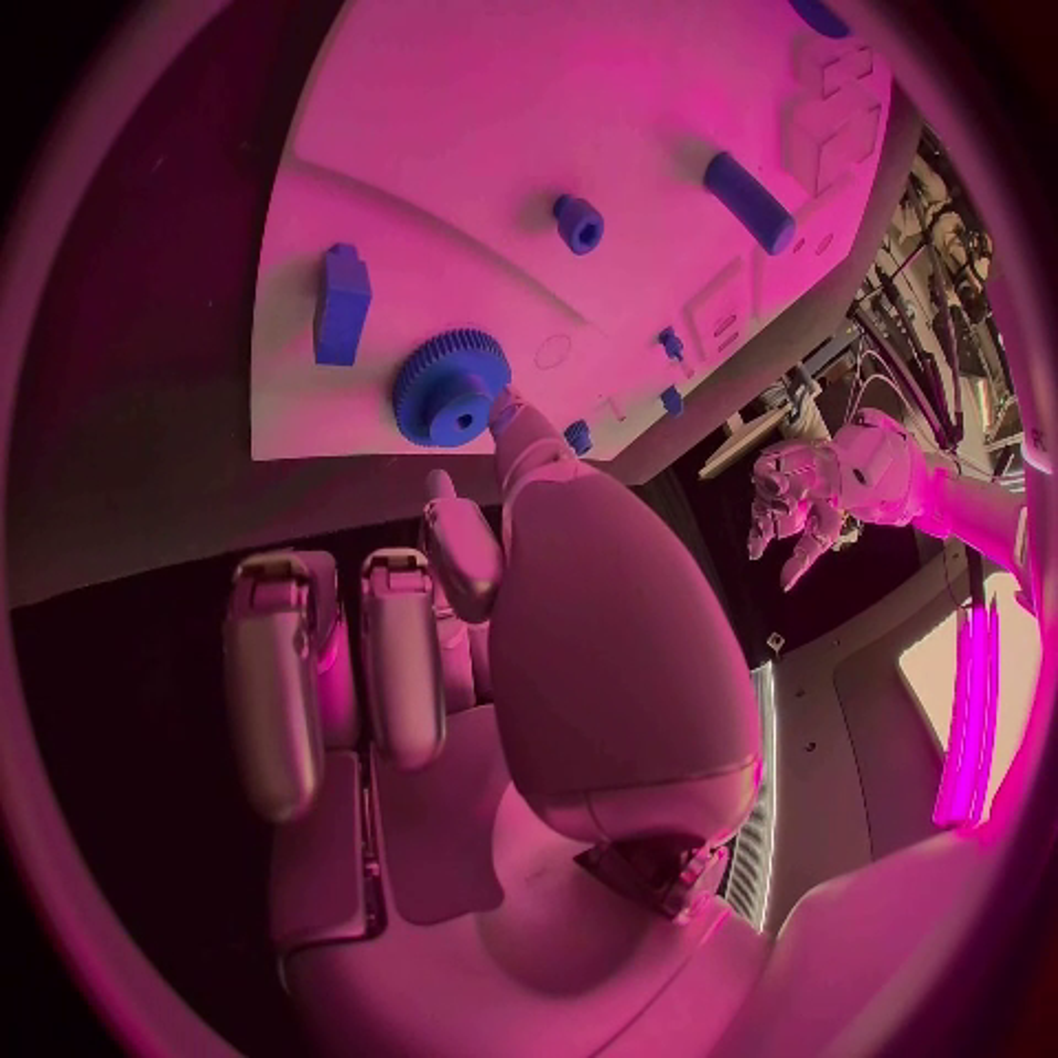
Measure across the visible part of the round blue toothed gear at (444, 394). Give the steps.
True size ≈ 5.1 cm
Endpoints: (419, 443), (477, 332)
Size in pixels = √((477 - 419)² + (443 - 332)²) = 125 px
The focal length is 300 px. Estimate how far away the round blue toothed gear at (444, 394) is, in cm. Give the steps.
Distance = focal length · true size / size in pixels = 300 · 5.1 / 125 = 12.2 cm
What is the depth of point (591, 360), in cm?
18.2
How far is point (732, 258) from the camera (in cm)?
13.6
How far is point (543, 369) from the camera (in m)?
0.168
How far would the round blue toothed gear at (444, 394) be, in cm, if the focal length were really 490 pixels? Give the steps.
Distance = focal length · true size / size in pixels = 490 · 5.1 / 125 = 20.0 cm
